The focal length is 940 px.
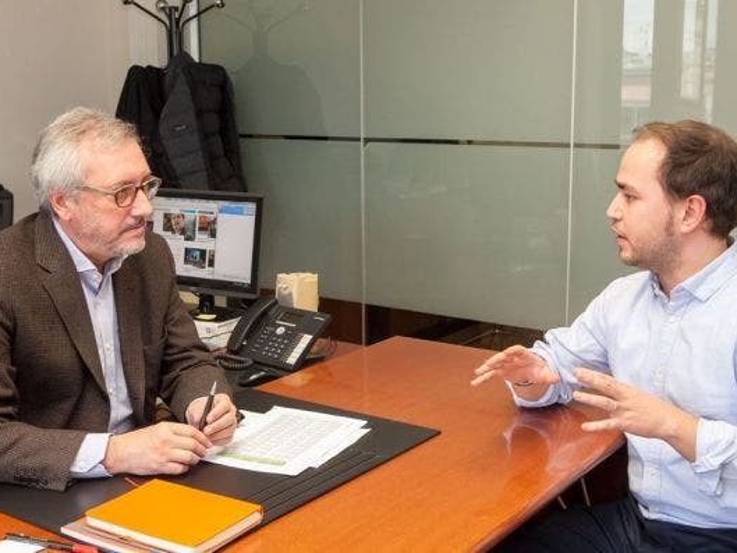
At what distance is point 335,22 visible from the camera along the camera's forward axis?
14.2ft

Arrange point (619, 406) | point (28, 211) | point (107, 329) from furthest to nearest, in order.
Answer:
point (28, 211), point (107, 329), point (619, 406)

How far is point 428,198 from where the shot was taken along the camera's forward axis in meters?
4.15

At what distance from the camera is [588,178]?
3.67 metres

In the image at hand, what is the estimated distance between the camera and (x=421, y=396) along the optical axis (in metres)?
2.16

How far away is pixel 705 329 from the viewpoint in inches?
73.7

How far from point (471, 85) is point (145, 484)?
2.68 meters

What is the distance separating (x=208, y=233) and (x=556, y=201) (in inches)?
59.2

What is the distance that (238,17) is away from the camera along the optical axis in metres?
4.73

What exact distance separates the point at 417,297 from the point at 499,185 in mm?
672

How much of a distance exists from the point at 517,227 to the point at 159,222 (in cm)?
154

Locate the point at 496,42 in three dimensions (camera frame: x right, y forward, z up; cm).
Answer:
(51, 379, 94)

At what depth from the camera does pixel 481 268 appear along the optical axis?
158 inches

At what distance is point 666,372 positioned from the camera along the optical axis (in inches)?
76.0

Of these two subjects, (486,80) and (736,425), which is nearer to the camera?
(736,425)

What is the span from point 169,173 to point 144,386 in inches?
100

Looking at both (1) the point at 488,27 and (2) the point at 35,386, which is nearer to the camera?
(2) the point at 35,386

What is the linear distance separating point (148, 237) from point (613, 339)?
1.09m

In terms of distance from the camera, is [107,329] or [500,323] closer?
[107,329]

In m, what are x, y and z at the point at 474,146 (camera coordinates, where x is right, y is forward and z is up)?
(0.44, 3.95, 0.54)

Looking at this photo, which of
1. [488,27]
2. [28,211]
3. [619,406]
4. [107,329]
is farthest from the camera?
[28,211]

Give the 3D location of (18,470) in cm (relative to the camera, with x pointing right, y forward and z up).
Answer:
(-61, 165, -34)

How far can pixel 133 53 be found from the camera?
481cm
